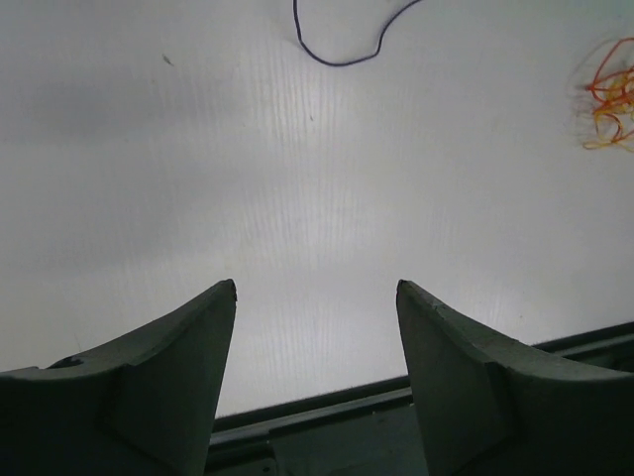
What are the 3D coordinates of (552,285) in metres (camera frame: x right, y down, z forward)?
(0.227, 0.040, 0.375)

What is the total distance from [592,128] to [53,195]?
1.288 ft

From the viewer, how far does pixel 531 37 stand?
26.7 cm

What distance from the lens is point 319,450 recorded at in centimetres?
36.8

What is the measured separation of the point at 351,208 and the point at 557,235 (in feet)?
0.678

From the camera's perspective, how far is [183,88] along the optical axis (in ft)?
0.719

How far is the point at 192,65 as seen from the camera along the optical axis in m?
0.216

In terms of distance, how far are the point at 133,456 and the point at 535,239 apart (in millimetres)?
358

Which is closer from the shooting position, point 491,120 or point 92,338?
point 92,338

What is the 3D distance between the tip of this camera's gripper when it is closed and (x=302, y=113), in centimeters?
13.7

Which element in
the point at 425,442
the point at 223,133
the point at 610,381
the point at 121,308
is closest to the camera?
the point at 610,381

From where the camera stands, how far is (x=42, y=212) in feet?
0.734

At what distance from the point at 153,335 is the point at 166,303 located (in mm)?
191

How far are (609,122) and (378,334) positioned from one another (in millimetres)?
259

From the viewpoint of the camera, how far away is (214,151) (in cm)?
23.8

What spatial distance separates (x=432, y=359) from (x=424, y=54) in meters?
0.216

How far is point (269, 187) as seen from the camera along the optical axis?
0.257 metres

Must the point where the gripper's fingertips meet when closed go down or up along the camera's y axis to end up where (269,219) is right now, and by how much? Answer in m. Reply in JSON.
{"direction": "up", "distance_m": 0.034}

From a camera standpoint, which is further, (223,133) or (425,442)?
(223,133)

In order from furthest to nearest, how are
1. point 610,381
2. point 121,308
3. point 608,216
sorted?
1. point 608,216
2. point 121,308
3. point 610,381

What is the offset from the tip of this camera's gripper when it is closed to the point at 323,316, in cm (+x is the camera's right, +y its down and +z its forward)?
(0.5, 4.1, 16.2)

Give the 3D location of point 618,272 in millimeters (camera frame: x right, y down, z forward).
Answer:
(309, 29, 397)

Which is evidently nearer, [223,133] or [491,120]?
[223,133]

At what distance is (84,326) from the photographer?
259 millimetres

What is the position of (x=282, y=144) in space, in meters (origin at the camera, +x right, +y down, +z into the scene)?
(-0.023, -0.064, 0.248)

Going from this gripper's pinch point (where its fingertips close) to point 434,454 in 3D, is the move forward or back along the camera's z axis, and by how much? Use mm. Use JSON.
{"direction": "back", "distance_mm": 46}

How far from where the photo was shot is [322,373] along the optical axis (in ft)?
1.100
